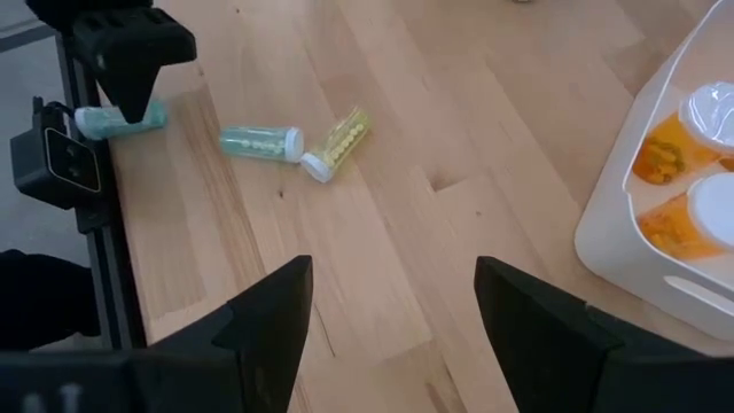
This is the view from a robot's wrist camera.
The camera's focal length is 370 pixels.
> With pixel x growing to the right, is the gripper's x-coordinate smaller or larger than the pale teal bottle near (273, 143)'s in the camera image?
Larger.
> If the photo were cut vertically halfway between the yellow-green medicine bottle near (322, 160) and the white cap near (712, 191), would the yellow-green medicine bottle near (322, 160) be on the right or left piece?
Left.
> If a robot mixed up left and right and fetched what it thought was the right one of the white cap near (712, 191) and the yellow-green medicine bottle near (322, 160) in this image, which would it bring, the white cap near (712, 191) or the yellow-green medicine bottle near (322, 160)?
The yellow-green medicine bottle.
> Annotating this image, I draw a line starting at the pale teal bottle near (273, 143) and ending at the gripper. Does it head left or right?
Right.
